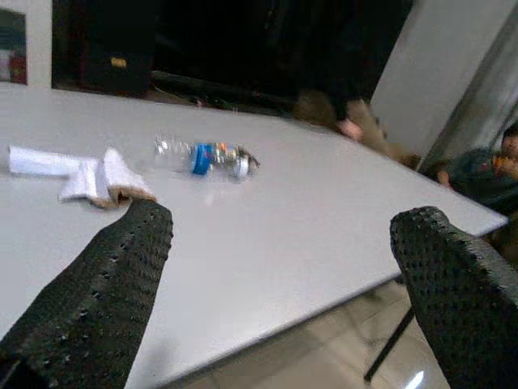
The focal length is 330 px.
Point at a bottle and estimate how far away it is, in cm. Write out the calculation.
Position in the image: (176, 156)
Endpoints: (204, 175), (208, 143)
Size in pixels = √((208 - 204)² + (175 - 143)²) = 32 px
Physical size ≈ 5.0 cm
Distance = focal length · physical size / size in pixels = 330 · 5.0 / 32 = 51.6 cm
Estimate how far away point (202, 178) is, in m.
0.501
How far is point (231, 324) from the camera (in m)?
0.271
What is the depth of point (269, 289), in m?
0.323
